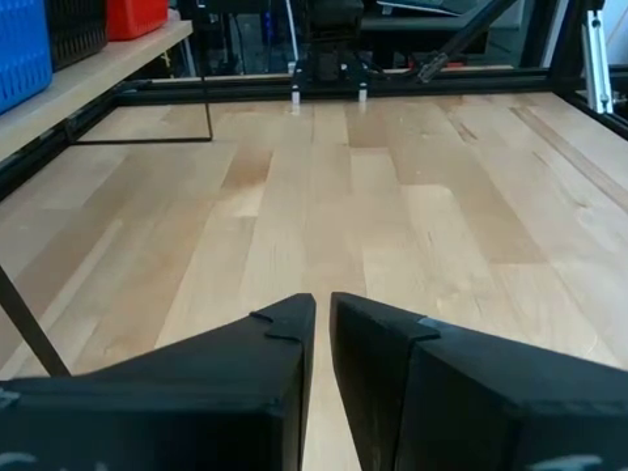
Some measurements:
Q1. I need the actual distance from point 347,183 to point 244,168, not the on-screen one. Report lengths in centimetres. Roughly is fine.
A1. 13 centimetres

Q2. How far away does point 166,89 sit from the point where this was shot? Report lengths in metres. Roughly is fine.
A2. 0.75 metres

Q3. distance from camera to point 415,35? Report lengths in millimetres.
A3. 994 millimetres

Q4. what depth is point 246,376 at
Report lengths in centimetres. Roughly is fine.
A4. 5 centimetres

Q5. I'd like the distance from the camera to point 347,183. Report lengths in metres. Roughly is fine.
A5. 0.47 metres

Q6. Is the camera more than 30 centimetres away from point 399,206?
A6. Yes

